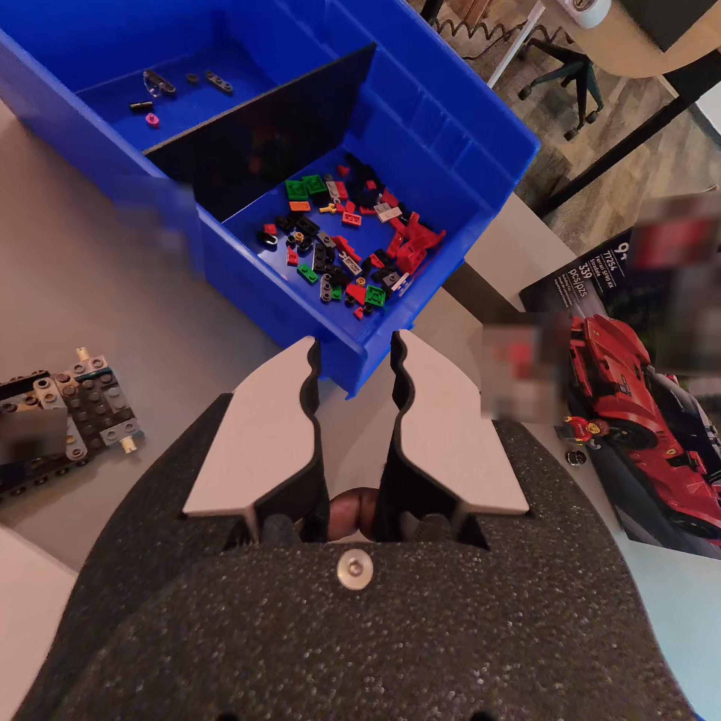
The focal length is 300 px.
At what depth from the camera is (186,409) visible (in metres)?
0.189

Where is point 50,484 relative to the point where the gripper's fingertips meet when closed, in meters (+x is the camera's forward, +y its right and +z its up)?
(0.014, -0.160, -0.075)

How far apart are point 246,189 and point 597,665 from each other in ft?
0.876

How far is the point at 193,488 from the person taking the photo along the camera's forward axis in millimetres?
66

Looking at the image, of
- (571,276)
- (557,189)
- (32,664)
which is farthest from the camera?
(557,189)

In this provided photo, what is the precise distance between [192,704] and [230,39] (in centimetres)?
40.8

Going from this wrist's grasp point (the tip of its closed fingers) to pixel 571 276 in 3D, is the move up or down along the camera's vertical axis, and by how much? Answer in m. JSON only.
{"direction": "up", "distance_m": 0.067}

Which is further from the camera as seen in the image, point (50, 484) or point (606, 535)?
point (50, 484)

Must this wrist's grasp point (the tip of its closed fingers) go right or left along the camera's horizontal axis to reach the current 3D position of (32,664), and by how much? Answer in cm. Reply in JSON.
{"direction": "left", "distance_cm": 14.9}

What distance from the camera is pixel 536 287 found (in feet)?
1.018

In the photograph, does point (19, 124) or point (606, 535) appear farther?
point (19, 124)

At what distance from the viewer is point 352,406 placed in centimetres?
22.8

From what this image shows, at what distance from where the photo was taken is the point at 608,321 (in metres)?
0.261

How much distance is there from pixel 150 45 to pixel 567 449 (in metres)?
0.487

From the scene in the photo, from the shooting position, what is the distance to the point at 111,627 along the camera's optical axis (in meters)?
0.047

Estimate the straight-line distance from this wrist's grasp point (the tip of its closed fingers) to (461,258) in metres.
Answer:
0.130

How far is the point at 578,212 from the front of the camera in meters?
1.728

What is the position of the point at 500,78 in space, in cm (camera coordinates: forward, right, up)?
(180.0, 83.0, 167.7)

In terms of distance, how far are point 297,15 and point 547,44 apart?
2.594 meters

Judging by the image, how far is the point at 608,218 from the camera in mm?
1829

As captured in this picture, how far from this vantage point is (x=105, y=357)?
181mm

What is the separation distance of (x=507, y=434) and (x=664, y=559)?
1.279 ft

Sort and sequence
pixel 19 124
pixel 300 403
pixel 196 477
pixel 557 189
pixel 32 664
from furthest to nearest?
pixel 557 189
pixel 19 124
pixel 32 664
pixel 300 403
pixel 196 477

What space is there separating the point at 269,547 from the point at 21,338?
21.3cm

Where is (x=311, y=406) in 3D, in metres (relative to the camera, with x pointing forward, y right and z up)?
(0.104, -0.017, -0.016)

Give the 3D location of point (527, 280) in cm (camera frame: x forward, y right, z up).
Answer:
(34.0, 18.7, 9.0)

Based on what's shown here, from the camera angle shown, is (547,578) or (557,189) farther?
(557,189)
